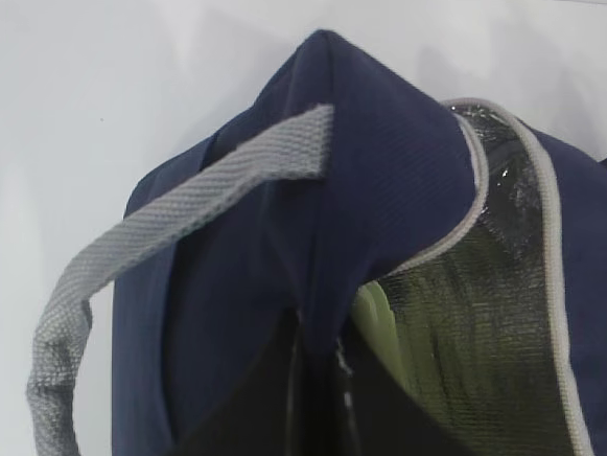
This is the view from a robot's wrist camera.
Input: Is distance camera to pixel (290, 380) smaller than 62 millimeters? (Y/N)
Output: N.
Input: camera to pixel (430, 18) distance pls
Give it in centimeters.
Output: The depth is 46.5 centimeters.
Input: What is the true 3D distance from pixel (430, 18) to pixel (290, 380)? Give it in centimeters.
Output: Roughly 45.2 centimeters in a straight line.
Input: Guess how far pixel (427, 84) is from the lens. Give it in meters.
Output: 0.444 meters, roughly.
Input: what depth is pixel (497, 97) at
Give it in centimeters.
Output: I'd estimate 46.0 centimeters.
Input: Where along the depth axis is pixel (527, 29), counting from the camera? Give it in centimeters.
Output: Pixel (527, 29) sits about 49.1 centimeters away.
